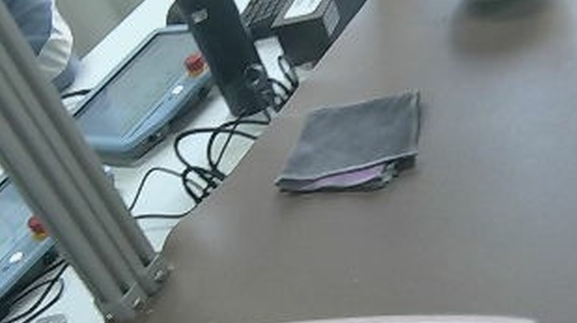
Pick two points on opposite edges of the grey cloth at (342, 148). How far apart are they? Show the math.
Physical size ≈ 14.6 cm
Edge pixels: (287, 159), (418, 134)
Size in the image = √((418 - 287)² + (159 - 134)²) = 133 px
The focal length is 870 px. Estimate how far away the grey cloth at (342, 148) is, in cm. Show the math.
Depth = focal length × physical size / size in the image = 870 × 14.6 / 133 = 95.5 cm
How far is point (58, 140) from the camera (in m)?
0.707
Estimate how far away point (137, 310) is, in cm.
82.1
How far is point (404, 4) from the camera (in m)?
1.172
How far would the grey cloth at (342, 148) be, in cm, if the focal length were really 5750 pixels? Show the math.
Depth = focal length × physical size / size in the image = 5750 × 14.6 / 133 = 631.2 cm
